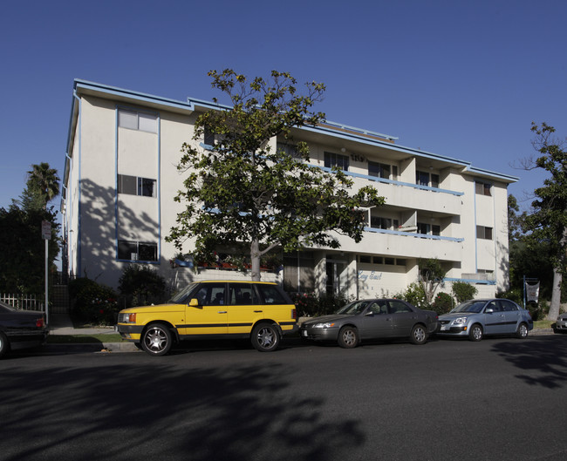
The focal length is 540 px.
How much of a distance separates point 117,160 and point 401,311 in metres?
13.5

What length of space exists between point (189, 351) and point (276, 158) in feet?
26.0

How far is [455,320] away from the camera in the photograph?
17656mm

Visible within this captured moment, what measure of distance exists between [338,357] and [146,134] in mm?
14948

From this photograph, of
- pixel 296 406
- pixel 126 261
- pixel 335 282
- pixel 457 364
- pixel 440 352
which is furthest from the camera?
pixel 335 282

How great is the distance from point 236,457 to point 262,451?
315 millimetres

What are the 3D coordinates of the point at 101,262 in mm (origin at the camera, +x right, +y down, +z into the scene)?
(-7341, 1303, 21672)

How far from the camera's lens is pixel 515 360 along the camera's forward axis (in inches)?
478

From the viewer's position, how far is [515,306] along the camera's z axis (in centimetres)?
1897

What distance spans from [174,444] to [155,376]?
3.87 meters

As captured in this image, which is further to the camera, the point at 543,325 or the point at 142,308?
the point at 543,325

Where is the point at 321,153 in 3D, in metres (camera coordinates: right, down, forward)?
(2.04, -4.13, 28.92)

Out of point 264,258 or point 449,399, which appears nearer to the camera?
point 449,399

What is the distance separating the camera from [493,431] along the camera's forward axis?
628 centimetres

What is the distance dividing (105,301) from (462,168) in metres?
23.9

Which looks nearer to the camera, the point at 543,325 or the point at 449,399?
the point at 449,399

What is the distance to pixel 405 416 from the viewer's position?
684 centimetres

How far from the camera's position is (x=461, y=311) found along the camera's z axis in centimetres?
1872

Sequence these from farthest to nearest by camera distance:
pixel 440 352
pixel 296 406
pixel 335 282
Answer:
pixel 335 282 → pixel 440 352 → pixel 296 406

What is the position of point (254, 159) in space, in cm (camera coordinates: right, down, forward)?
(-97, -234, 1778)

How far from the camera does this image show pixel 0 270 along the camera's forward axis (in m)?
16.6

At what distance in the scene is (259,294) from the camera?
1353 centimetres

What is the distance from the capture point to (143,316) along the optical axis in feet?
39.9
